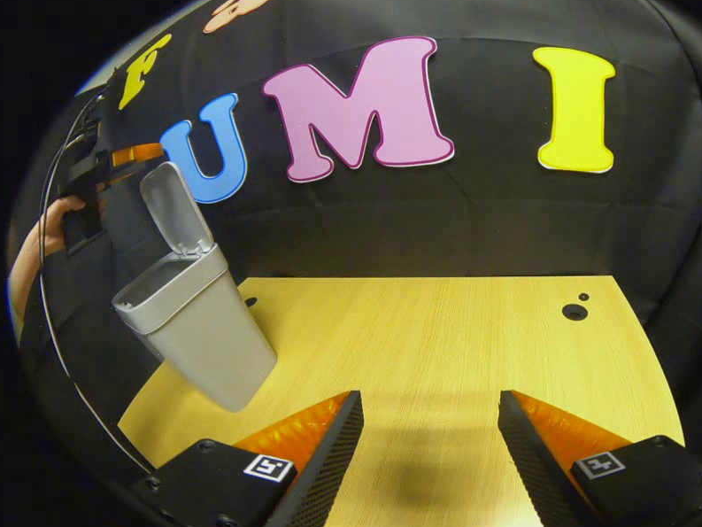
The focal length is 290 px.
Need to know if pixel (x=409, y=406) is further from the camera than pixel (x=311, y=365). no
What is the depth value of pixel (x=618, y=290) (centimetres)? Pixel (x=618, y=290) sits about 43.4 cm away.
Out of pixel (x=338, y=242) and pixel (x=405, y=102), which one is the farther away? It's pixel (x=338, y=242).
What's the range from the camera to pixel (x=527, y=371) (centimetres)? That's 36.5 cm.
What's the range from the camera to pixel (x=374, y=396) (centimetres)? Maybe 42.2 cm.
